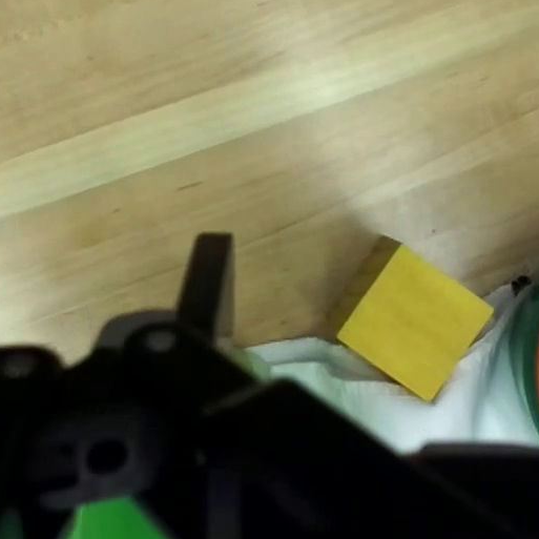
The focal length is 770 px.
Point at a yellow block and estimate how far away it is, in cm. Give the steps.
Pixel: (417, 319)
Endpoints: (375, 367), (440, 271)
Span in the image = sqrt((440 - 375)^2 + (367 - 271)^2) = 116 px
Real span ≈ 5.1 cm
Distance = focal length * real span / span in the image = 770 * 5.1 / 116 = 33.9 cm
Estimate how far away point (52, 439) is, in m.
0.10
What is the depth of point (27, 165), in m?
0.38
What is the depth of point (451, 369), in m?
0.34
